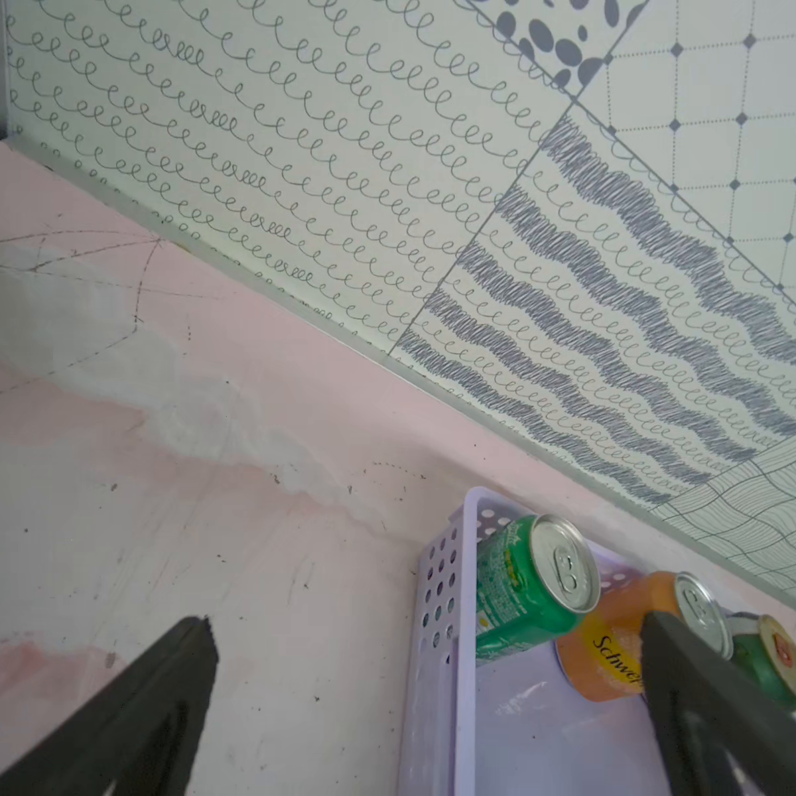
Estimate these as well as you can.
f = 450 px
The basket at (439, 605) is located 21.1 cm from the end effector's fingertips.
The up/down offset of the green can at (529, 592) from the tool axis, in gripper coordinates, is 11.9 cm down.
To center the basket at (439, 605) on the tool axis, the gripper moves 0.8 cm right and 16.0 cm down.
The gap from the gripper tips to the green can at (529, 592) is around 17.3 cm.
